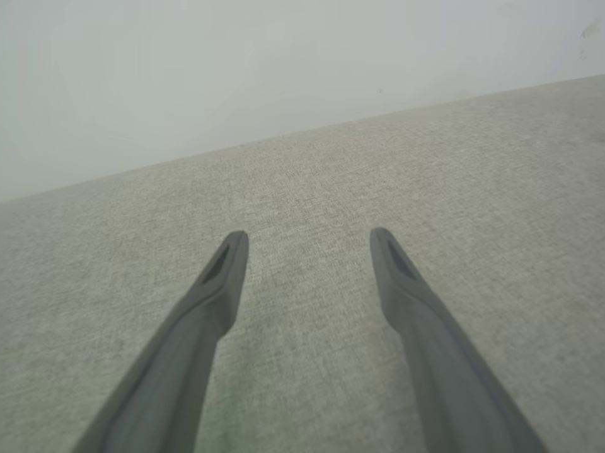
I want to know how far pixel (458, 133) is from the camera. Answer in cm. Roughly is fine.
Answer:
24 cm
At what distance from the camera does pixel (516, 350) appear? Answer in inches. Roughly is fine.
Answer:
4 in
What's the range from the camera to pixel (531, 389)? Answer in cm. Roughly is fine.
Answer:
9 cm
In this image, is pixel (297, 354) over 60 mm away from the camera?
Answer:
yep
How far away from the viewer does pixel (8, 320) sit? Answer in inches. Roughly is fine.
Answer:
6 in
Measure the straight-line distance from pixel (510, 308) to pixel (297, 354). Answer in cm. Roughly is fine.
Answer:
8 cm
